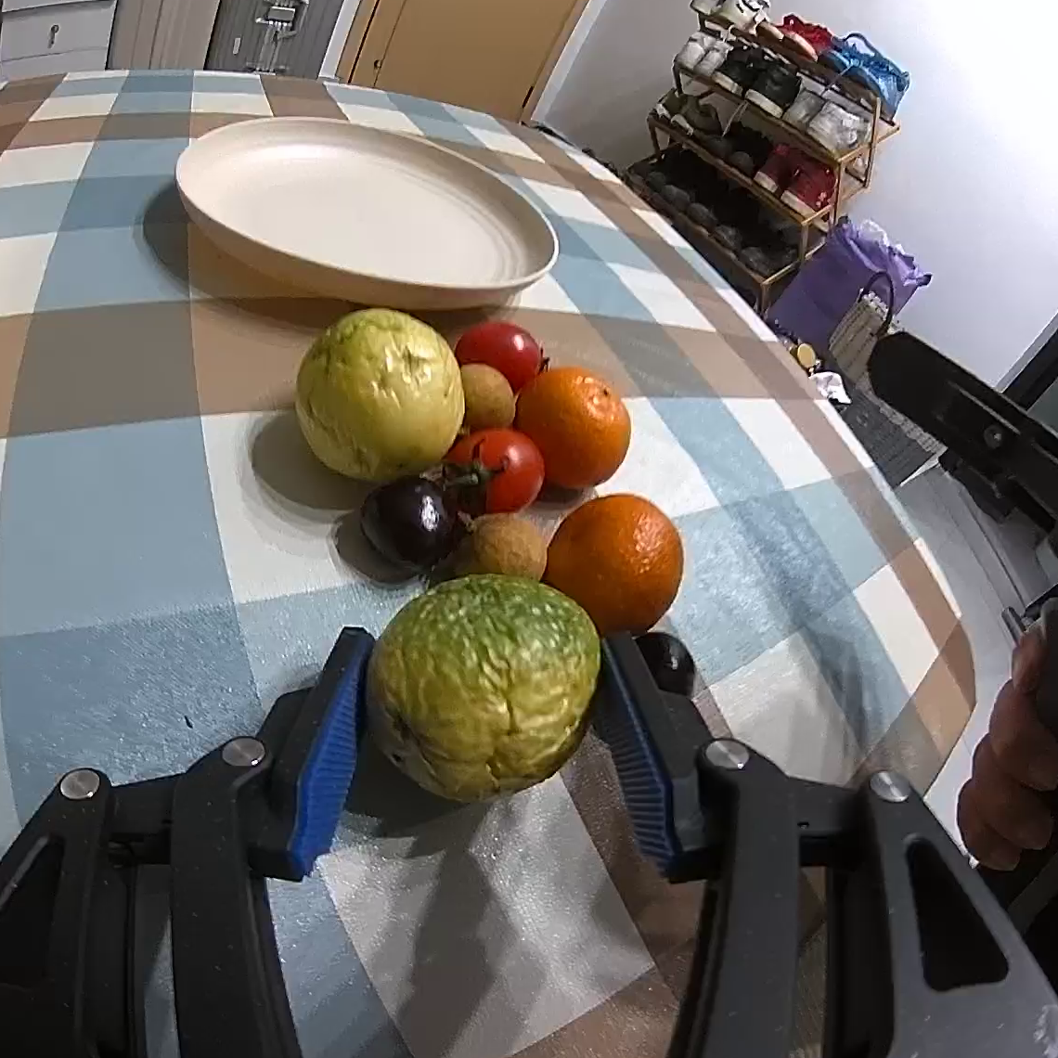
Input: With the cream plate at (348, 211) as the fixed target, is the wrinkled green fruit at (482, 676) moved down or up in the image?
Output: up
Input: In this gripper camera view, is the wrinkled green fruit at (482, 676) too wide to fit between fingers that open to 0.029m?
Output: yes
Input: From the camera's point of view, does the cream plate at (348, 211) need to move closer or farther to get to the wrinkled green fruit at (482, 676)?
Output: closer
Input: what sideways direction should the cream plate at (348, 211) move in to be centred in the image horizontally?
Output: right
